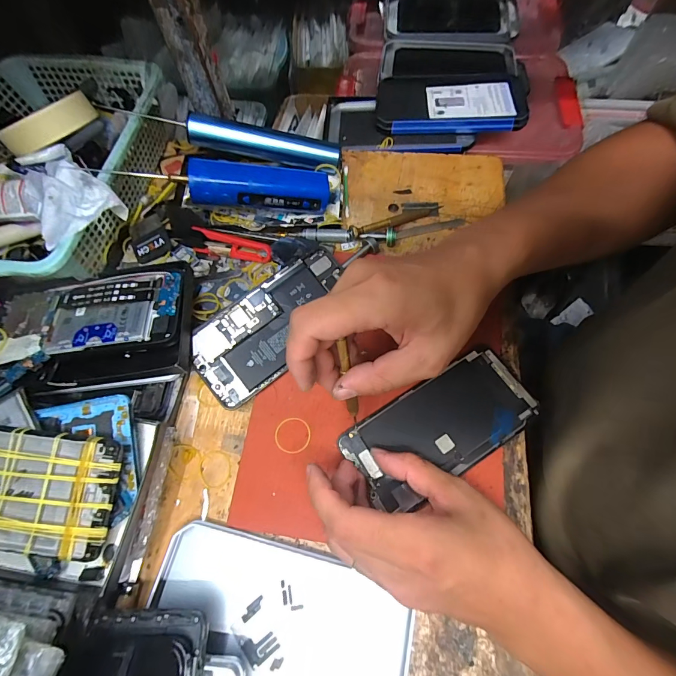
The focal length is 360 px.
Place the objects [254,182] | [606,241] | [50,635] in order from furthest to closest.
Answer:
[254,182], [606,241], [50,635]

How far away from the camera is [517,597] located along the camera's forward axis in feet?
0.652

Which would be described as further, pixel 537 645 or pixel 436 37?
pixel 436 37

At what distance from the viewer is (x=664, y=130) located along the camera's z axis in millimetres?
260

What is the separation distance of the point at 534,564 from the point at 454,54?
59.8 centimetres

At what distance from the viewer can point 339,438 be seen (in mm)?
287

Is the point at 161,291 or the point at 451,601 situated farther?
the point at 161,291

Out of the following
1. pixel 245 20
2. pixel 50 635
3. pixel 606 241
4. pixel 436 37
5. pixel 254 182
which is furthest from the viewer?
pixel 245 20

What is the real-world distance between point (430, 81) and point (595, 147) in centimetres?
25.0

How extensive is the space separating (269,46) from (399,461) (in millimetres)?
744

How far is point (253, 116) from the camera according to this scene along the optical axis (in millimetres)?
592

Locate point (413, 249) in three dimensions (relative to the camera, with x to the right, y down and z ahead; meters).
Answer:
(0.077, -0.090, 0.363)

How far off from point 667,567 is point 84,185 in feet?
1.713

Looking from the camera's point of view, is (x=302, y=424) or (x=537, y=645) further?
(x=302, y=424)

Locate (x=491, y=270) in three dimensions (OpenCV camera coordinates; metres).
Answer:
(0.095, -0.042, 0.221)

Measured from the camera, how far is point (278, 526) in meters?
0.266

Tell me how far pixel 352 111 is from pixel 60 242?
36.6 cm

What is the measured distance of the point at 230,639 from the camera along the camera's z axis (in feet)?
0.795

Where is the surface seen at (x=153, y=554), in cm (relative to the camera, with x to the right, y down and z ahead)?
(-13.8, 16.2, 26.7)

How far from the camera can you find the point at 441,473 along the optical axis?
24.3cm

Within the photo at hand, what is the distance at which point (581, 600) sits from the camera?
20.6 centimetres

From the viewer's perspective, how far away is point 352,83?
19.85 inches

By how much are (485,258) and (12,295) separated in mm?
384
